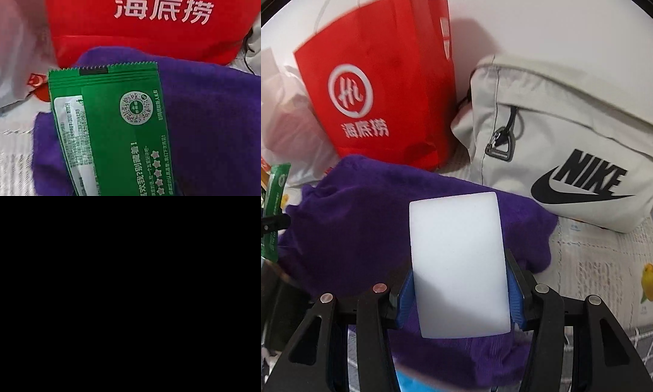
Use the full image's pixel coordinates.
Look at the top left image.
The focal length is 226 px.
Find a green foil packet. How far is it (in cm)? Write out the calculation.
Pixel: (120, 176)
Edges: (74, 192), (172, 171)
Size in the image = √((172 - 74)² + (192 - 171)²) = 100 px
Real size ≈ 4.6 cm
Distance = focal length × real size / size in the image = 226 × 4.6 / 100 = 10.4 cm
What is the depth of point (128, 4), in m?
0.186
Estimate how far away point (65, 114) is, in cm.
9.3
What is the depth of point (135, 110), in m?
0.101
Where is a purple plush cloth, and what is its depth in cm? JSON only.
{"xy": [246, 150], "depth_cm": 22.5}
